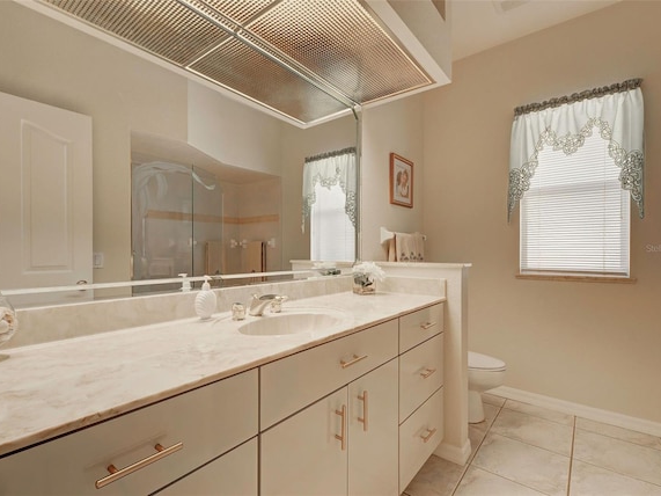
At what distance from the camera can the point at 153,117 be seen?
1.05 meters

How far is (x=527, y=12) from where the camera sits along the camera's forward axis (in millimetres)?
2213

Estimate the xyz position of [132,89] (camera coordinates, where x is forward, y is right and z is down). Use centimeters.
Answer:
(102, -65, -51)

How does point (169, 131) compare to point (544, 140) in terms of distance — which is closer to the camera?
point (169, 131)

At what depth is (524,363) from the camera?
2.45 meters

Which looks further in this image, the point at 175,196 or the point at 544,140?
the point at 544,140

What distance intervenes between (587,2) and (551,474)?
2818 mm

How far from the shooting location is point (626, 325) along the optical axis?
212 centimetres

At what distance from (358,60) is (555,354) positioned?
2.34 m

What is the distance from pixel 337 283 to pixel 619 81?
7.26 ft

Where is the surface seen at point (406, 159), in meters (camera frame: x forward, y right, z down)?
(2.64, 0.61, -0.72)

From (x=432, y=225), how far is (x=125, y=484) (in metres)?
2.71

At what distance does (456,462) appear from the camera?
5.66ft

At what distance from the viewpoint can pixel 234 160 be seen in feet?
4.25

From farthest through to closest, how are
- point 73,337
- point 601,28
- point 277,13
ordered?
1. point 601,28
2. point 277,13
3. point 73,337

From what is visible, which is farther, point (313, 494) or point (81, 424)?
point (313, 494)

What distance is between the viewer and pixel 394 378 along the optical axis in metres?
1.29

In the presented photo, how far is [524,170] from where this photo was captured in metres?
2.41

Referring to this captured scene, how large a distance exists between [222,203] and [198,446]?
841 mm

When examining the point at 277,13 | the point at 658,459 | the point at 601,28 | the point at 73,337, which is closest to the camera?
the point at 73,337

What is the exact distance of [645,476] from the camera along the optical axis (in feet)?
5.45

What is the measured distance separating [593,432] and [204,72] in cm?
292

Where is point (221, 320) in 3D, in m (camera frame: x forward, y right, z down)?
(1.13, -0.39, 0.26)
